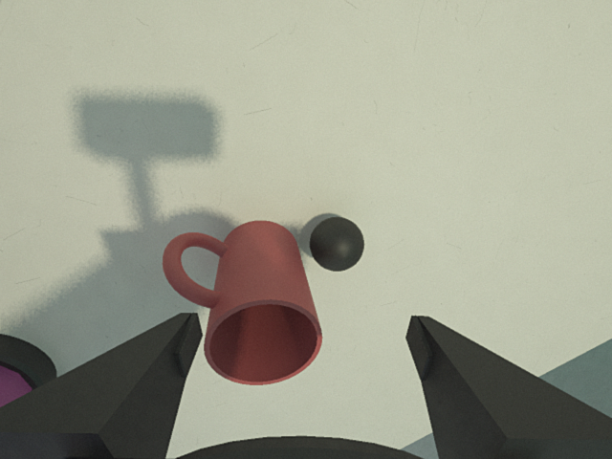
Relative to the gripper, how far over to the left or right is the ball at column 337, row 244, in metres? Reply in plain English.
The sideways correction needed to align the end effector with the ball at column 337, row 244 is 0.022 metres right.

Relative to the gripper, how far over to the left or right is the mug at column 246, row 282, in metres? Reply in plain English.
The sideways correction needed to align the end effector with the mug at column 246, row 282 is 0.033 metres left.

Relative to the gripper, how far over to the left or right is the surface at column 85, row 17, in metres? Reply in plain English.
The sideways correction needed to align the end effector with the surface at column 85, row 17 is 0.122 metres left.

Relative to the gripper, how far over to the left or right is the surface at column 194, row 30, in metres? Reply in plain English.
The sideways correction needed to align the end effector with the surface at column 194, row 30 is 0.066 metres left.

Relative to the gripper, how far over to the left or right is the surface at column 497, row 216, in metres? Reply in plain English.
The sideways correction needed to align the end effector with the surface at column 497, row 216 is 0.177 metres right.

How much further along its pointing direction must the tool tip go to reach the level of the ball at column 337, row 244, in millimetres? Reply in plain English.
Along the tool axis, the ball at column 337, row 244 sits beyond the tool tip by 98 millimetres.

